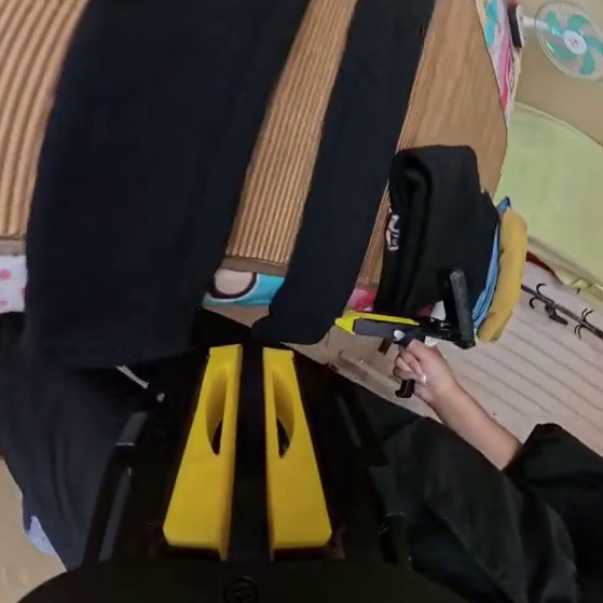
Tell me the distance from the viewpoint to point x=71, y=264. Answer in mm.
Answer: 131 mm
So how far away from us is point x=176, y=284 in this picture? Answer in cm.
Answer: 18.6 cm
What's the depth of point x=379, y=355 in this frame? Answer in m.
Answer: 2.260 m
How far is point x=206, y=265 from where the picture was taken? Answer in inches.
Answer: 7.7 in
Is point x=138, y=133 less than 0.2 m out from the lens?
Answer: yes
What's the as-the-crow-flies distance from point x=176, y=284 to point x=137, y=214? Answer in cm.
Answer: 5.5 cm
